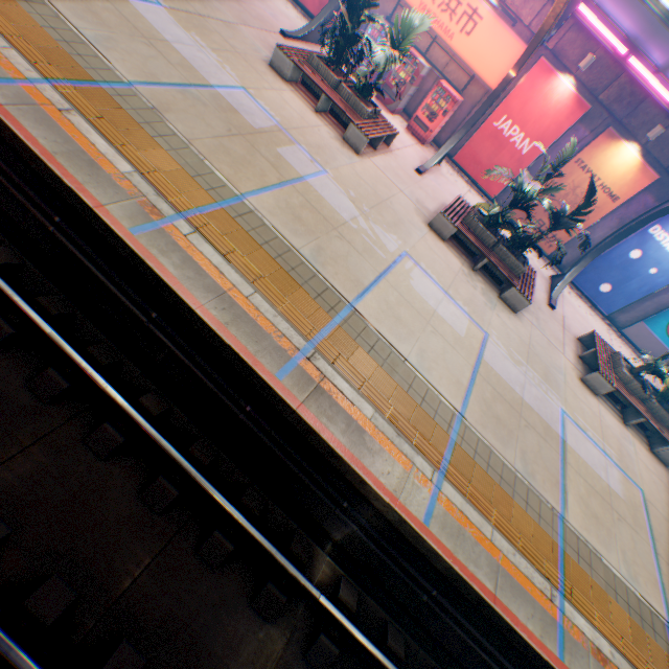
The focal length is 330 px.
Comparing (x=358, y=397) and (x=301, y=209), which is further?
(x=301, y=209)

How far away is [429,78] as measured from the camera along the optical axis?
46.9 feet

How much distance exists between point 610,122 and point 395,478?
15.4m

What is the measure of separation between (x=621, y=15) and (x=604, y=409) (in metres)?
12.9

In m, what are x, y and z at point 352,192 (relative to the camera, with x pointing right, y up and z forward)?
(0.49, 3.80, 8.98)

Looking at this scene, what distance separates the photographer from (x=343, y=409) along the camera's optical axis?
5.19m

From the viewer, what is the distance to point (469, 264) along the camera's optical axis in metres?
10.7

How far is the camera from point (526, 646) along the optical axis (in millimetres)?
4898

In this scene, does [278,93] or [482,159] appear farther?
[482,159]

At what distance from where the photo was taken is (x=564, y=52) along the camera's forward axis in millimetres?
11984

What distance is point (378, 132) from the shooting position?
1073cm

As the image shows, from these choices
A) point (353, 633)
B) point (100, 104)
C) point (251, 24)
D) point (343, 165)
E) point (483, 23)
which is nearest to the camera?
point (353, 633)

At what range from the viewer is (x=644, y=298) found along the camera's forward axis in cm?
1447

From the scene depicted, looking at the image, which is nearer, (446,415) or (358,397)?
(358,397)

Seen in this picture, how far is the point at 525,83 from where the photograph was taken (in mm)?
12805

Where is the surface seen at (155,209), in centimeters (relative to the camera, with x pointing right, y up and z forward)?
(-281, 196, 525)

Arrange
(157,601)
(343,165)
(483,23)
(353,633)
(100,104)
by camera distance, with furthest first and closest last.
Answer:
(483,23) > (343,165) > (100,104) > (353,633) > (157,601)

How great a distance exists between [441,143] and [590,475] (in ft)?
46.4

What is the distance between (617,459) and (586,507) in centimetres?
300

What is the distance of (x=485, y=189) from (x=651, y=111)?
5.63 meters

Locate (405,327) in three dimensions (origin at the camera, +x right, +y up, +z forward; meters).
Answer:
(1.49, 0.14, 7.08)

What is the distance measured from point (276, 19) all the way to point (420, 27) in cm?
699

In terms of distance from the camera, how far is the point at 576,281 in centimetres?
1527
